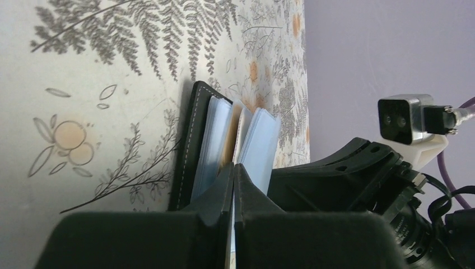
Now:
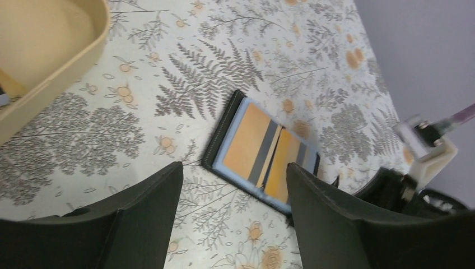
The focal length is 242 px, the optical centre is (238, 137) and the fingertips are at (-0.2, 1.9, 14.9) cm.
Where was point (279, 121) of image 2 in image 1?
[245, 94]
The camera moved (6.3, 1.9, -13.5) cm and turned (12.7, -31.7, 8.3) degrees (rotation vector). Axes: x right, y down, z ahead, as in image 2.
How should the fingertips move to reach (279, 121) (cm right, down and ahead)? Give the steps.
Match in image 1: (245, 94)
Lens distortion: small
Corrected for the turn = (245, 94) rotated by (-12.7, 31.7, -8.3) degrees = (392, 135)
Parallax in x = 392 − 279 = 113 px
Pixels from centre = 392 − 238 = 154 px
Depth = (focal length × move right − pixels from centre × move ahead) / parallax = (242 × 6.3 − 154 × (-13.5)) / 113 = (1524.6 − (-2079)) / 113 = 3603.6 / 113 = 31.9 cm
Right of the camera = (x − centre x) × depth / focal length = (279 − 238) × 31.9 / 242 = 5.4 cm
Down from the camera = (y − centre y) × depth / focal length = (121 − 137) × 31.9 / 242 = -2.1 cm
From the fingertips = (right, down, depth) − fingertips = (5.4, -2.1, 31.9) − (-0.2, 1.9, 14.9) = (5.6, -4.0, 17.0) cm
Would the fingertips close on that exact spot? no
